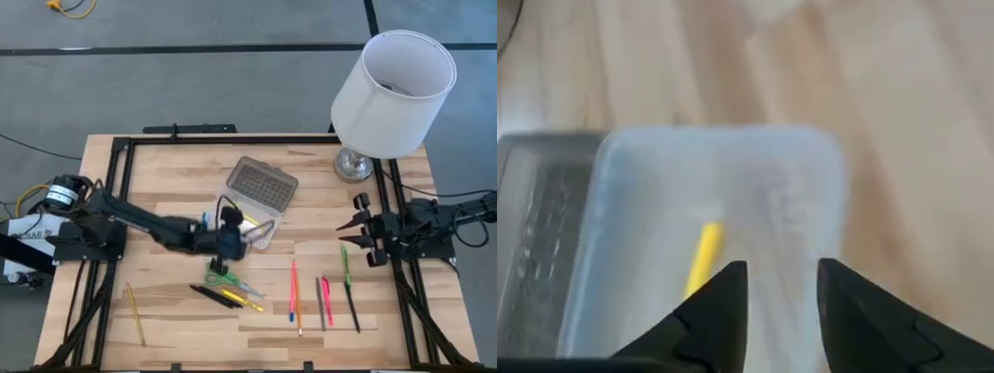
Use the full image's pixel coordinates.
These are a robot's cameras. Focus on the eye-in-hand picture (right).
- How far sideways must you move the gripper to be aligned with the yellow pencil at (704, 258) in inches?
- left by 1.2 inches
- Need depth of the yellow pencil at (704, 258) from the camera. In inches, please.
- about 8.5 inches
